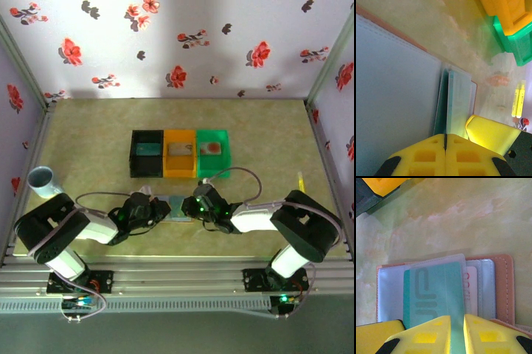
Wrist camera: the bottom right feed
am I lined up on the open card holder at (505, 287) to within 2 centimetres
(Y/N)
N
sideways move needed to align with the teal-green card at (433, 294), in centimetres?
1.7 centimetres to the left
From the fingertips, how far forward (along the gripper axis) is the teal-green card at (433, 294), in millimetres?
About 19 millimetres
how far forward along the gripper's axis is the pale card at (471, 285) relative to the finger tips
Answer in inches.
About 0.4 inches
